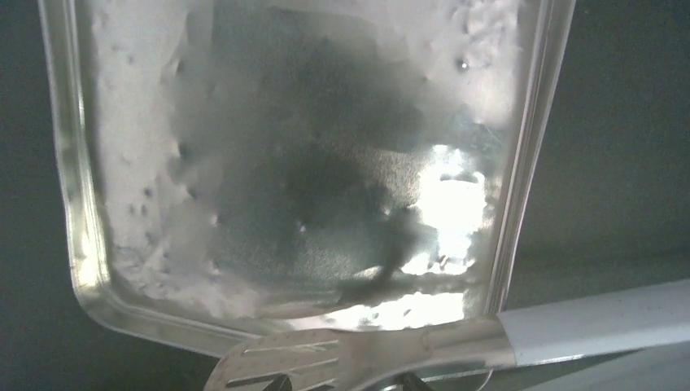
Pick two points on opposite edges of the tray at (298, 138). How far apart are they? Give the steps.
Actual span: about 19.5 cm
Opposite edges: (60, 178), (530, 178)
Apparent span = 530 - 60 = 470 px
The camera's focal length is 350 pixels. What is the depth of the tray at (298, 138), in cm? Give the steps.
Depth = focal length * actual span / apparent span = 350 * 19.5 / 470 = 14.5 cm
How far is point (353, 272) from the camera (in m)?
0.14
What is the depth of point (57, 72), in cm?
15.1
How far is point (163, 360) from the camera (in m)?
0.17
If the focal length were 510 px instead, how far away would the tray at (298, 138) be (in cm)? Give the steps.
Depth = focal length * actual span / apparent span = 510 * 19.5 / 470 = 21.2 cm
